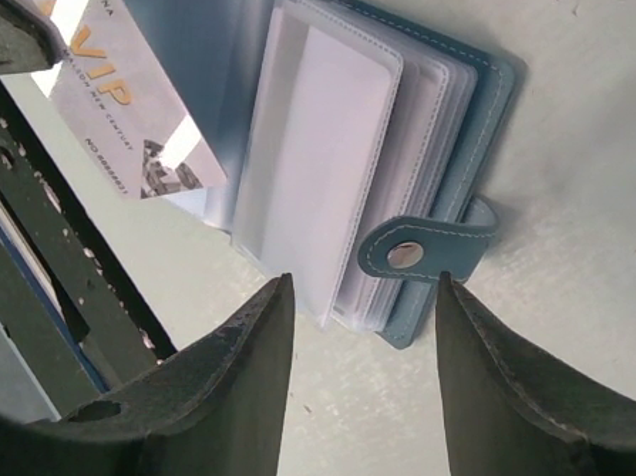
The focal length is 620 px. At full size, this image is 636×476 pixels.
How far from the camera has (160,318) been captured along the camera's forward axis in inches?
11.84

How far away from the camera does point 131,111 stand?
20.8 centimetres

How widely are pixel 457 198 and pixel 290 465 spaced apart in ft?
0.529

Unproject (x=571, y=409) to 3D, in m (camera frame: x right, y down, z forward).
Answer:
(0.031, 0.021, 0.072)

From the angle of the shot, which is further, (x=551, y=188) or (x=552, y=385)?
(x=551, y=188)

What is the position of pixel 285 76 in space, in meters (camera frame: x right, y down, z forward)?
(-0.010, -0.050, 0.190)

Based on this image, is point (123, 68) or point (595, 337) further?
point (123, 68)

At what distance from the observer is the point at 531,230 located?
0.574ft

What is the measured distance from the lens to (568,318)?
0.177 metres

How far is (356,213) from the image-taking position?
0.596ft

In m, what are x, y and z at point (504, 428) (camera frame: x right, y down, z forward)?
(0.023, 0.023, 0.074)

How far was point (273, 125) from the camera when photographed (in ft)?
0.650

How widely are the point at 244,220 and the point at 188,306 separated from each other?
0.077 metres

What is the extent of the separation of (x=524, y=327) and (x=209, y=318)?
0.144m

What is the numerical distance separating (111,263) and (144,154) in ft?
0.359

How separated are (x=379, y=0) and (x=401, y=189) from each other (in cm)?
5.7

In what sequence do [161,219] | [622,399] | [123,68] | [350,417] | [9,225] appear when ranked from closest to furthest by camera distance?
[622,399] → [123,68] → [350,417] → [161,219] → [9,225]

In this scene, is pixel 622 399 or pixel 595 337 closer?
pixel 622 399

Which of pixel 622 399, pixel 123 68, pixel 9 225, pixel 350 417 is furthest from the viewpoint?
pixel 9 225

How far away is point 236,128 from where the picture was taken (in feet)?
0.705

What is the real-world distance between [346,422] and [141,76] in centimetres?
15.1

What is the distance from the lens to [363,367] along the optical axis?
232 millimetres

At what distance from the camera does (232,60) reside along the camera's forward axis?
20.6 cm
